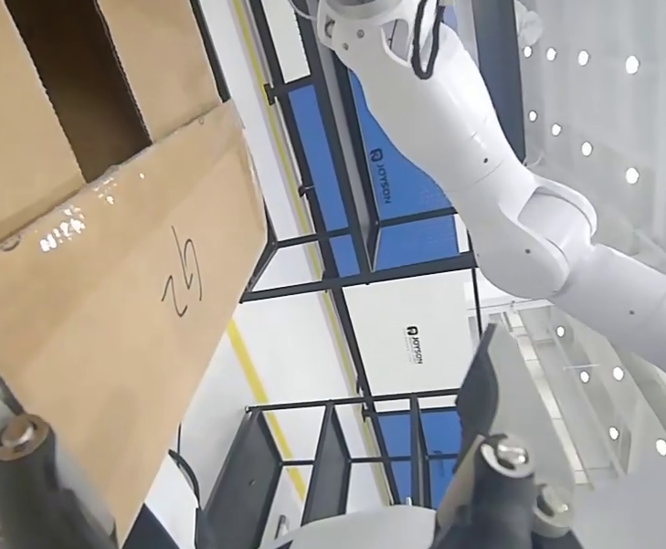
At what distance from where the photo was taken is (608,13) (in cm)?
504.7

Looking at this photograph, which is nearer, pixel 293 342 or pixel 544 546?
pixel 544 546

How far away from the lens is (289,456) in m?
2.352

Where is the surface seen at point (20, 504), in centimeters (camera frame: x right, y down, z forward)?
(-5.0, 3.7, 6.0)

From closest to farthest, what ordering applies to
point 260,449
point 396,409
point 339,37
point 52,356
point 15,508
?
point 15,508
point 52,356
point 339,37
point 260,449
point 396,409

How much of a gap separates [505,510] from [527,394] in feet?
0.122

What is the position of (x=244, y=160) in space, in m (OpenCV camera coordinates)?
(-0.069, -0.089, 0.345)

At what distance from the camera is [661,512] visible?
0.347 meters

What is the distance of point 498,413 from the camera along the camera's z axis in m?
0.098

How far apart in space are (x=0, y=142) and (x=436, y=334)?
351.9 centimetres

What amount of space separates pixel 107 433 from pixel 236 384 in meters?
1.867

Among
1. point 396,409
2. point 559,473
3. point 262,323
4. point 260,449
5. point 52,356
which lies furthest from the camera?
point 396,409

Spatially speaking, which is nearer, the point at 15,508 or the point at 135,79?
the point at 15,508

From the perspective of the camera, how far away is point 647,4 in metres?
4.776

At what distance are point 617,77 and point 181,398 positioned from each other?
620.4 centimetres

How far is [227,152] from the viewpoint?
1.005ft

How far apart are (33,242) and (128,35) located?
0.131 m

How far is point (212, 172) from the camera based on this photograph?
0.276m

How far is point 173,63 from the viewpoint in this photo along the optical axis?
0.812 ft

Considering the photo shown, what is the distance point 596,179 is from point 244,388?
5.181 meters

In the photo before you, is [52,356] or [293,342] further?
[293,342]

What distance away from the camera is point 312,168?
10.275ft

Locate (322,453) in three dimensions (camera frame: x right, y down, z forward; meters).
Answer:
(-0.037, 0.663, 1.581)
